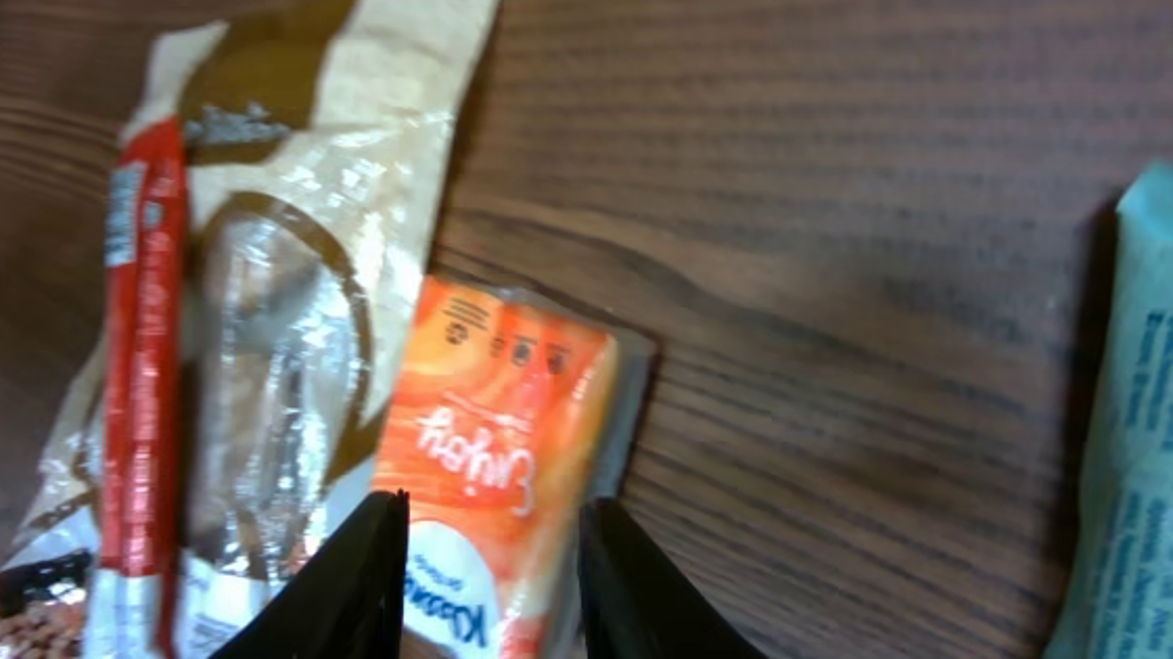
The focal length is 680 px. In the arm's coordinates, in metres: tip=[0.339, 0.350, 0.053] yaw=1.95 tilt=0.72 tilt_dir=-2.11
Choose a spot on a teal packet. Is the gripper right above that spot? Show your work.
Teal packet: pixel (1115, 624)
Where the gripper would land: (613, 478)
Gap right in the image ~ 0.075 m
Gap up in the image ~ -0.013 m
Image right, in the arm's axes = (cos(yaw), sin(yaw)) = (cos(1.95), sin(1.95)) = (-0.370, 0.929)
Image up, in the arm's axes = (-sin(yaw), cos(yaw)) = (-0.929, -0.370)
Move = gap right * image right + gap up * image up = 0.075 * (-0.370, 0.929) + (-0.013) * (-0.929, -0.370) = (-0.016, 0.074) m
Target = tip + move = (0.339, 0.350) + (-0.016, 0.074) = (0.323, 0.424) m
Distance to move = sqrt((-0.016)**2 + 0.074**2) = 0.076 m
Lined up (within 0.02 m)? 0.076 >= 0.02, so no
